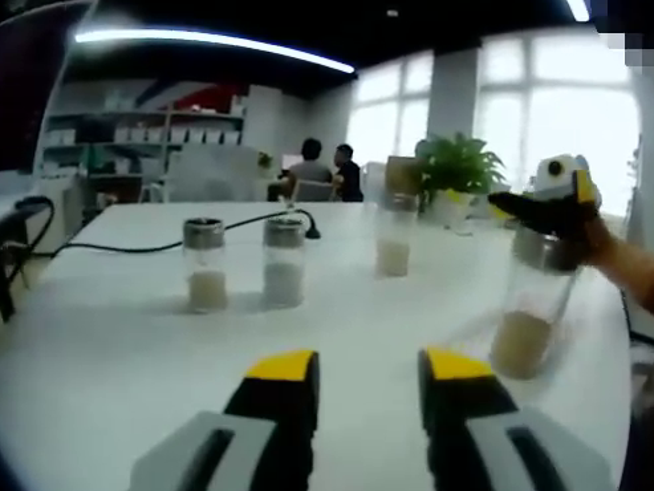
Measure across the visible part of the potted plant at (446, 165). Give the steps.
True size ~ 31.2 cm
Endpoints: (424, 142), (477, 197)
Apparent size = sqrt((477 - 424)**2 + (197 - 142)**2) = 76 px
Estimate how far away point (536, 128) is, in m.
2.141
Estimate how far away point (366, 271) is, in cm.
44.7
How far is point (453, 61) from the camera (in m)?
2.747
